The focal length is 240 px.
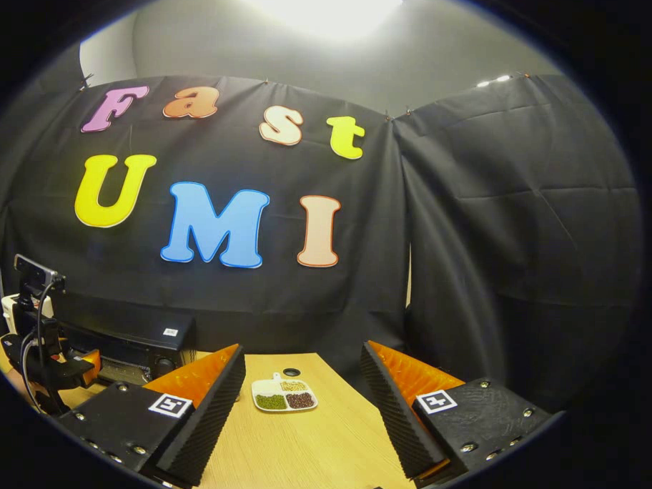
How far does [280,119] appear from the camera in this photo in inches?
32.51

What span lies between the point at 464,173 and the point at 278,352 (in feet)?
3.526

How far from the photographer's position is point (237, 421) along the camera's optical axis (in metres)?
0.308

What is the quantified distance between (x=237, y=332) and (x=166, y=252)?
379mm

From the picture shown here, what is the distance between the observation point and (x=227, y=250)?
684mm

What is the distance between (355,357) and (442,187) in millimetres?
862

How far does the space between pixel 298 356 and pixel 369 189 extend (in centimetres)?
79.9

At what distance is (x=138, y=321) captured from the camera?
1.228 ft

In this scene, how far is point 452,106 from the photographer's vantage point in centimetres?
83.7

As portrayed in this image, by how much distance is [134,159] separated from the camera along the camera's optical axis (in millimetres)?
549

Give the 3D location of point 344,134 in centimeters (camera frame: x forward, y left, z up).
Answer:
(96.3, -10.2, 58.2)

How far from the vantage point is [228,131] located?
0.722 m

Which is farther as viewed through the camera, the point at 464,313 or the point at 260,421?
the point at 464,313

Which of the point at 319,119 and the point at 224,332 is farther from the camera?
the point at 319,119

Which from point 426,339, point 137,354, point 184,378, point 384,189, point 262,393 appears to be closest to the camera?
point 184,378

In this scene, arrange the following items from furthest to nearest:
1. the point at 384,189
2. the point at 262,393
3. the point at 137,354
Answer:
the point at 384,189, the point at 262,393, the point at 137,354

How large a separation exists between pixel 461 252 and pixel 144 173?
46.64 inches

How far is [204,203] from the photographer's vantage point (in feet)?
2.182

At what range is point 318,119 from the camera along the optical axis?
0.911 meters

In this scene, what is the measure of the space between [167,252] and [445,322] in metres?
0.994

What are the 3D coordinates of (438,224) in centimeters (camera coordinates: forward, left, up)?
(84.7, -45.7, 9.5)

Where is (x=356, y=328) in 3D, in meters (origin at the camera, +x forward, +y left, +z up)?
(0.824, -0.123, -0.363)

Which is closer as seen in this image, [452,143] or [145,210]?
[145,210]
